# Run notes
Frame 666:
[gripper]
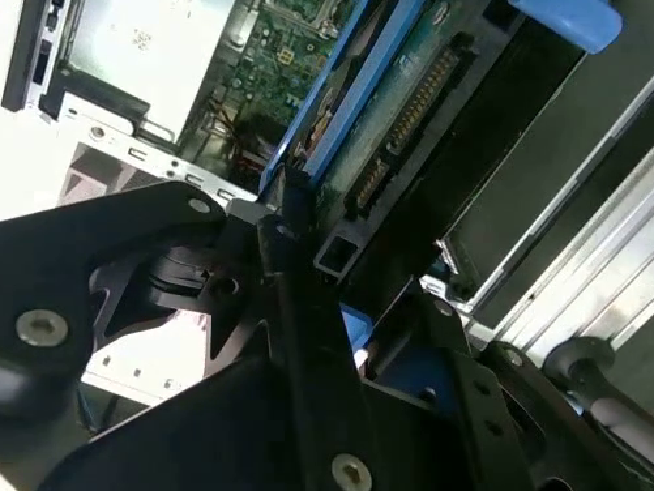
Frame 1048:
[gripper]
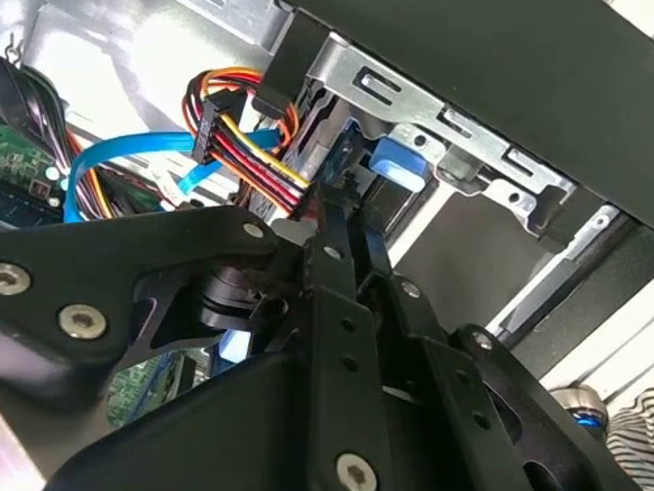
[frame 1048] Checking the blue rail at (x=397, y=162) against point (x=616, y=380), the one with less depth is the blue rail at (x=397, y=162).
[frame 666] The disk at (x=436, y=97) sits 11.0 cm from the camera.
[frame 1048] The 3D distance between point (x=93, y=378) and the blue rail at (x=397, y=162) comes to 10.5 cm.
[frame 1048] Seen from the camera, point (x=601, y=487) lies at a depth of 8.7 cm.
